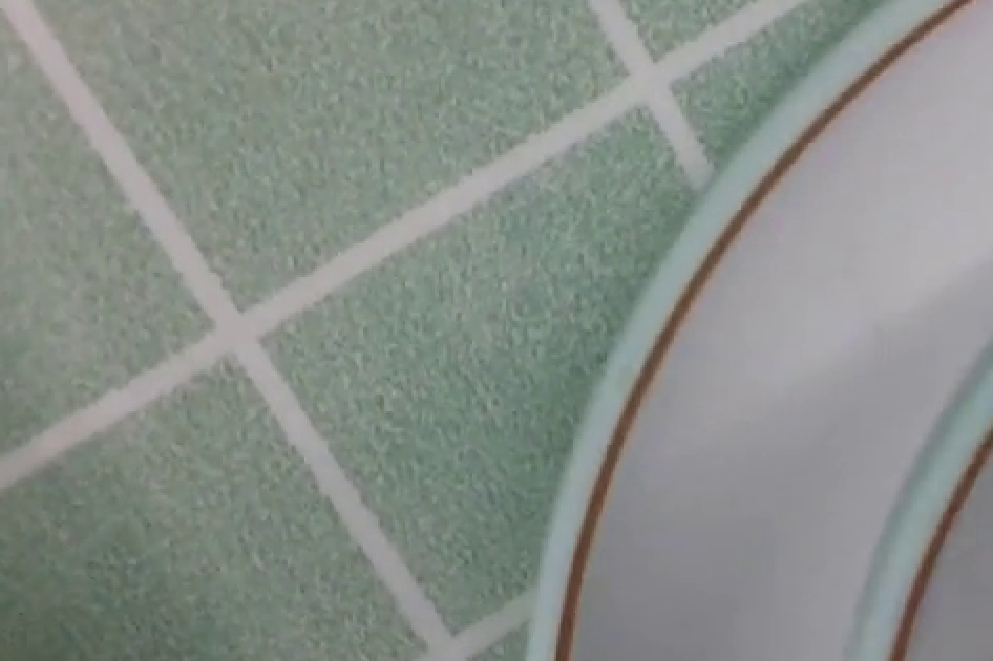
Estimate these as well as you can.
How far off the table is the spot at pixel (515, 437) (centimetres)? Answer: 0 cm
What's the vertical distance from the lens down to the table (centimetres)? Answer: 18 cm
